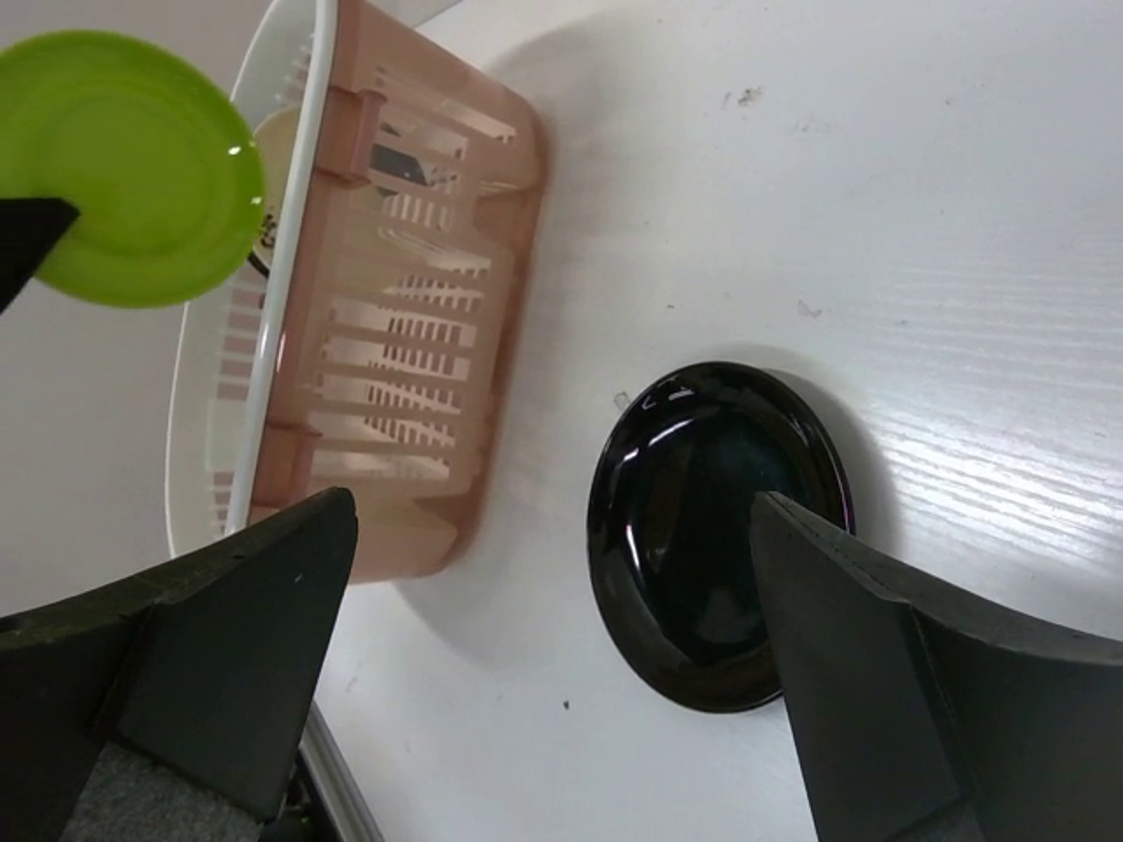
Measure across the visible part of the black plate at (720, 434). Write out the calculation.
True size: about 14.7 cm
Edge pixels: (643, 677), (778, 380)
Apparent size = sqrt((778 - 643)^2 + (677 - 380)^2) = 326 px
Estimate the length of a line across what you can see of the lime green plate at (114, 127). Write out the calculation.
True size: about 14.8 cm
Edge pixels: (132, 39), (132, 306)
Apparent size = 306 - 39 = 267 px
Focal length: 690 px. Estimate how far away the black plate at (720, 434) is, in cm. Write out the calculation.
Distance from the camera = focal length * true size / apparent size = 690 * 14.7 / 326 = 31.1 cm
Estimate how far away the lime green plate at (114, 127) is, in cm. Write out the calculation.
Distance from the camera = focal length * true size / apparent size = 690 * 14.8 / 267 = 38.2 cm
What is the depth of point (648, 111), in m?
0.393
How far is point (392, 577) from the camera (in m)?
0.471
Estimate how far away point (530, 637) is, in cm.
41.8
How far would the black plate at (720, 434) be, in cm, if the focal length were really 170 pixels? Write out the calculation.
Distance from the camera = focal length * true size / apparent size = 170 * 14.7 / 326 = 7.7 cm
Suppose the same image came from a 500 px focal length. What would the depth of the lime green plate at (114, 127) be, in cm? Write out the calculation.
Distance from the camera = focal length * true size / apparent size = 500 * 14.8 / 267 = 27.7 cm
